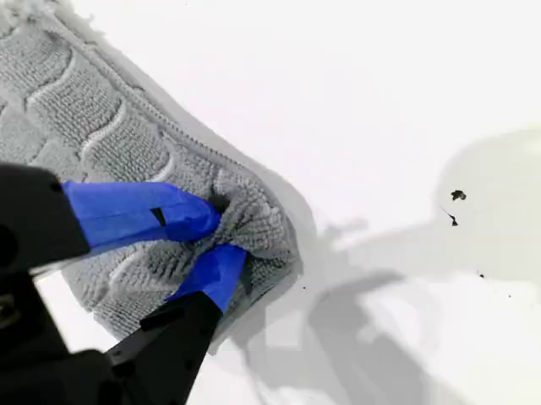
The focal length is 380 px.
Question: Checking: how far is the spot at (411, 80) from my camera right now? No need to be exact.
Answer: 13 centimetres.

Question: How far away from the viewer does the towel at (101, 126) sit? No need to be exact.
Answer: 15 centimetres.

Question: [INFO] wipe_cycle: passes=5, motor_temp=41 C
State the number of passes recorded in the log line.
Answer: The log line records 5 passes.

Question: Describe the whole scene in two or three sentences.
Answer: A black gripper with blue-covered fingertips is pinching a grey textured towel on a plain white surface. Soft shadows fall across the surface, and a few small dark specks lie on the right side.

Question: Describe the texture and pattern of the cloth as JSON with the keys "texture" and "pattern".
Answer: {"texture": "fuzzy, looped pile", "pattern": "raised wavy lines"}

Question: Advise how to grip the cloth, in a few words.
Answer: Pinch a bunched fold near its corner.

